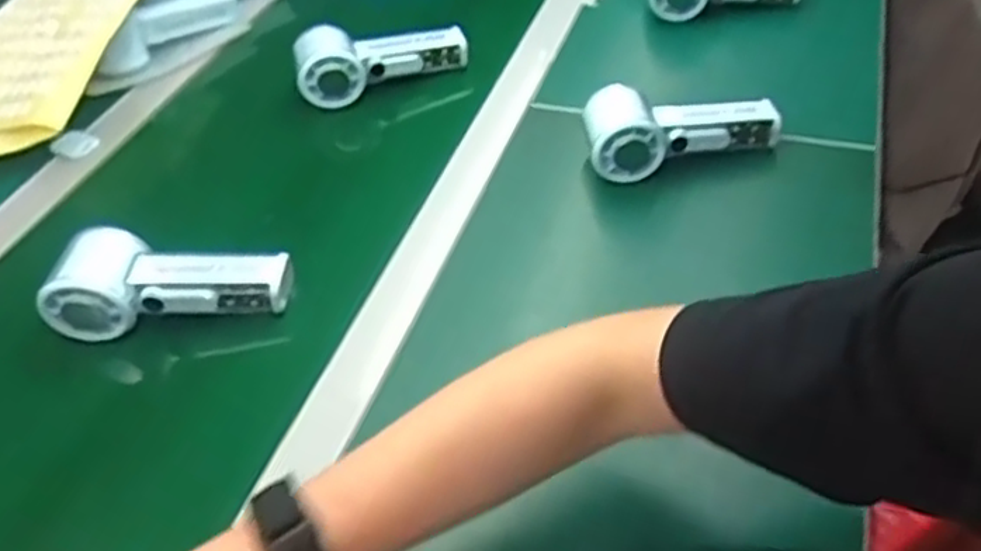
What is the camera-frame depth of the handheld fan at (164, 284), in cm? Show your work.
Opposite edges: (48, 275), (284, 311)
True size across the view ≈ 16.2 cm
Size in the image = √((284 - 48)² + (311 - 275)²) = 239 px
Focal length ≈ 850 px
Distance = focal length × true size / size in the image = 850 × 16.2 / 239 = 57.6 cm
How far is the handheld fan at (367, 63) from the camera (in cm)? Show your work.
Opposite edges: (294, 66), (465, 66)
True size across the view ≈ 15.6 cm
Size in the image = 465 - 294 = 171 px
Distance = focal length × true size / size in the image = 850 × 15.6 / 171 = 77.5 cm
